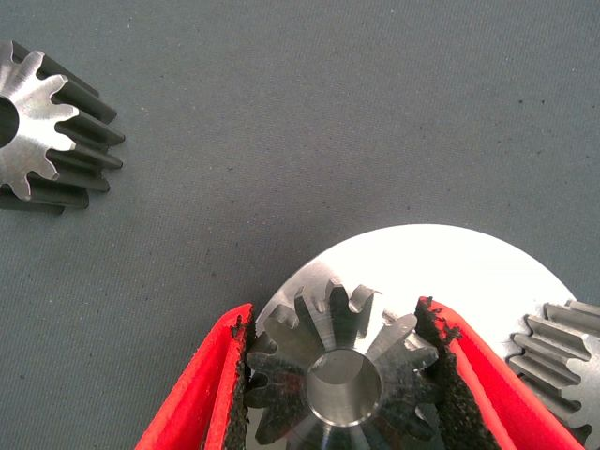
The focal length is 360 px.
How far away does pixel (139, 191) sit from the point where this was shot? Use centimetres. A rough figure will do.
Close to 13 centimetres.
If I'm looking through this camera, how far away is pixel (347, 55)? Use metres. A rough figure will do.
I'd estimate 0.14 metres.
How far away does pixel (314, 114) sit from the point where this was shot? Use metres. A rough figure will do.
Around 0.14 metres.
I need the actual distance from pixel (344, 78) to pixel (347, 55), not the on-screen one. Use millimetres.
Somewhere around 9 millimetres.
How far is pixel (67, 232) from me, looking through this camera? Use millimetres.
I'd estimate 134 millimetres.
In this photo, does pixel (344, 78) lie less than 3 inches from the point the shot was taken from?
No.
